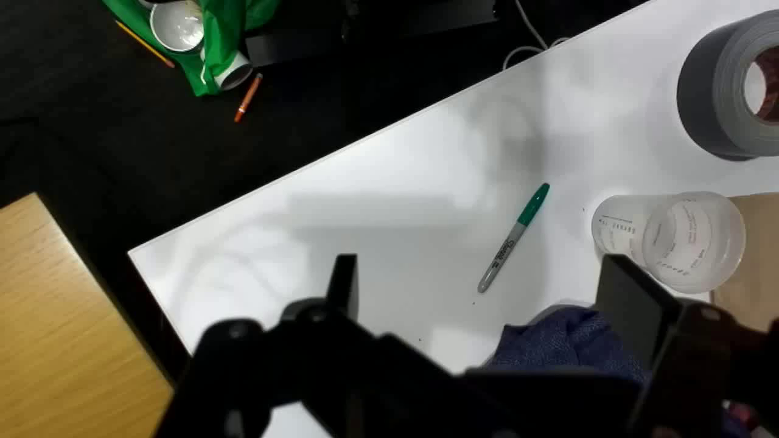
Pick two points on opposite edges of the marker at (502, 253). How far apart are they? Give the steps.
Physical span ≈ 13.5 cm
Endpoints: (478, 291), (547, 184)
Span in pixels = √((547 - 478)² + (291 - 184)²) = 127 px
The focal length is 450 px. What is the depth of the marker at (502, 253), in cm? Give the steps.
Distance = focal length · physical span / span in pixels = 450 · 13.5 / 127 = 47.8 cm
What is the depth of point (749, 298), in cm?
53.3
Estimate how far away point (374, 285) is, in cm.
46.8
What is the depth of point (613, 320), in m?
0.149
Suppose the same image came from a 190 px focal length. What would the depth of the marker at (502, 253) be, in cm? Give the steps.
Distance = focal length · physical span / span in pixels = 190 · 13.5 / 127 = 20.2 cm
